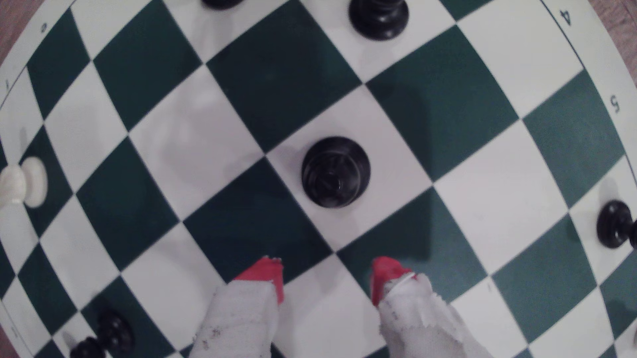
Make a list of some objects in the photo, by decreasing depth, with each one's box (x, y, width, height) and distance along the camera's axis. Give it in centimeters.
- green and white chessboard: [0, 0, 637, 358]; 12.6 cm
- white chess piece: [0, 157, 48, 52]; 12.0 cm
- black chess piece: [597, 200, 40, 49]; 11.3 cm
- black chess piece: [302, 137, 69, 71]; 9.9 cm

